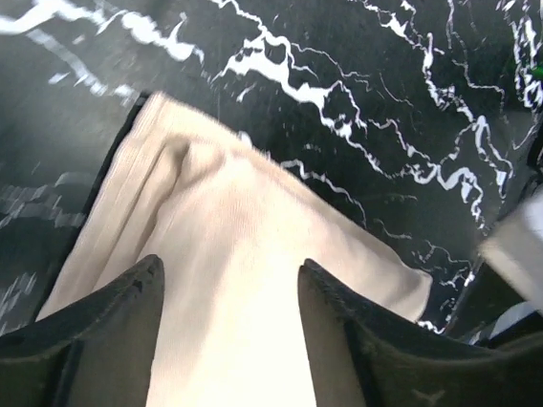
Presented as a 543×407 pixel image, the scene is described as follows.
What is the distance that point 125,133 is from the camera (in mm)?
152

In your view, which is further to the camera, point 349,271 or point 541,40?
point 541,40

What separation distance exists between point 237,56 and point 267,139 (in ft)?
0.133

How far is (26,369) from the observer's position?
0.049 m

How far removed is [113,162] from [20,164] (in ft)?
0.104

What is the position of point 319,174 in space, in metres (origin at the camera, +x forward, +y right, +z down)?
(0.228, 0.026, -0.016)

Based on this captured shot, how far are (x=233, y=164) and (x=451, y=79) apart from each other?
0.190 m

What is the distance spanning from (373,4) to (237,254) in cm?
14.7

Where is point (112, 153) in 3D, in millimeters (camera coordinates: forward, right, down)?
(151, -60, -19)

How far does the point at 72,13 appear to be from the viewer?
130 mm

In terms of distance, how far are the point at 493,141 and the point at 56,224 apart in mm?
339

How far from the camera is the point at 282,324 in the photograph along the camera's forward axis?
0.227 meters

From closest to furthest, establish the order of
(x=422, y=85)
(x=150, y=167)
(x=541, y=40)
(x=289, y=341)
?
(x=150, y=167) → (x=289, y=341) → (x=422, y=85) → (x=541, y=40)

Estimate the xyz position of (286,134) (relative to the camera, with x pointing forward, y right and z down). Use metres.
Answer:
(0.205, 0.007, -0.034)

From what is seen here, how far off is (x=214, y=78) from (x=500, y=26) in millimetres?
246

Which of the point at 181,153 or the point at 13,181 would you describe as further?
the point at 181,153

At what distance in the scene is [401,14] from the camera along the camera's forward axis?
0.237 m

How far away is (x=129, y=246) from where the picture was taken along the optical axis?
16.4 cm

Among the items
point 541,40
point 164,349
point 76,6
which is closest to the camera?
point 76,6

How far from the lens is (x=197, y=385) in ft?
0.682

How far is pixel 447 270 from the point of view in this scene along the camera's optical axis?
366mm

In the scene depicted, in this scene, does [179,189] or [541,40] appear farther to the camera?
[541,40]

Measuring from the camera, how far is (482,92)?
321 millimetres
